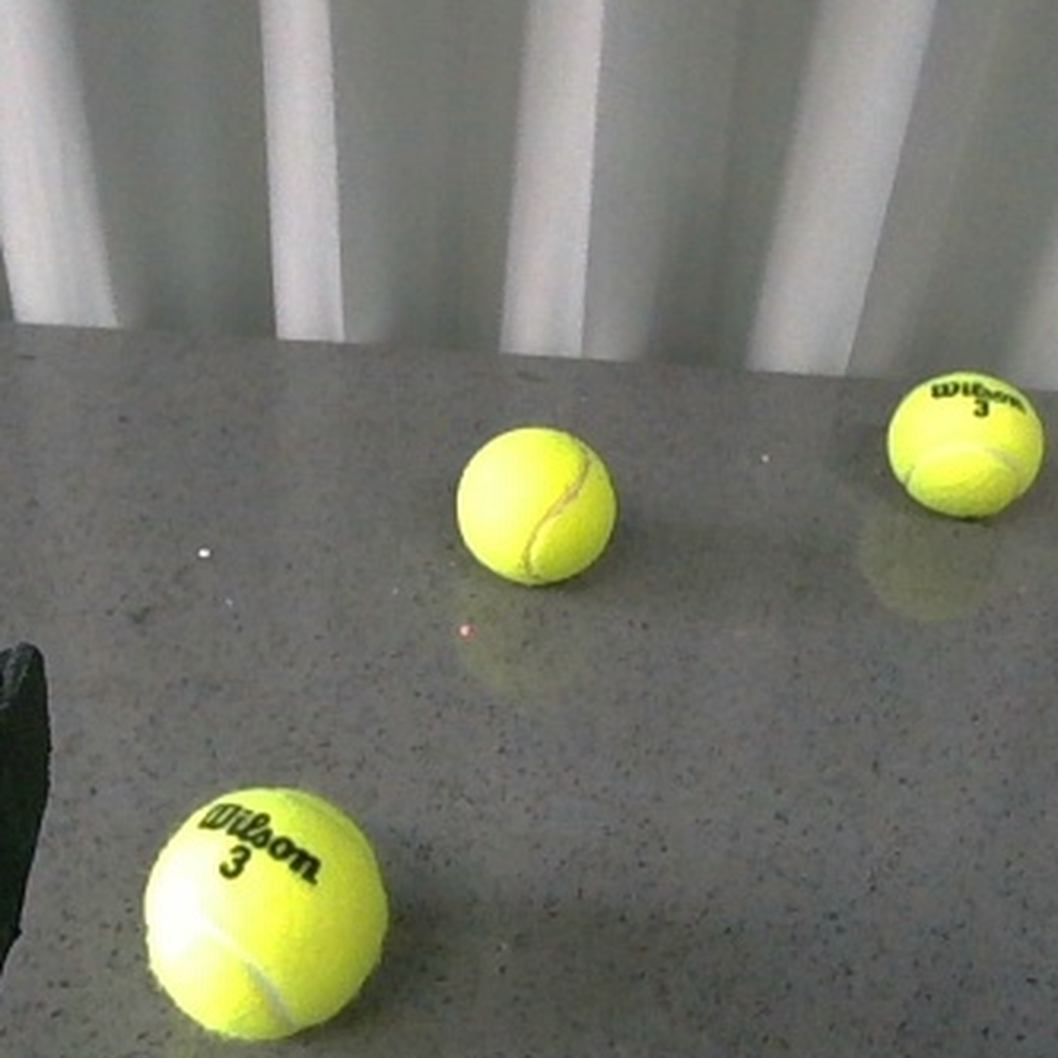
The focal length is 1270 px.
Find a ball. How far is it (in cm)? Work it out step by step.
Position in the image: (262, 891)
Endpoints: (265, 789), (265, 1040)
Size in pixels = 1040 - 789 = 251 px
Physical size ~ 6.6 cm
Distance = focal length * physical size / size in pixels = 1270 * 6.6 / 251 = 33.4 cm
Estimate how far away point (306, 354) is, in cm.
72.7
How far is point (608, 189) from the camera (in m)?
0.665
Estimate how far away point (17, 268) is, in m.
0.732
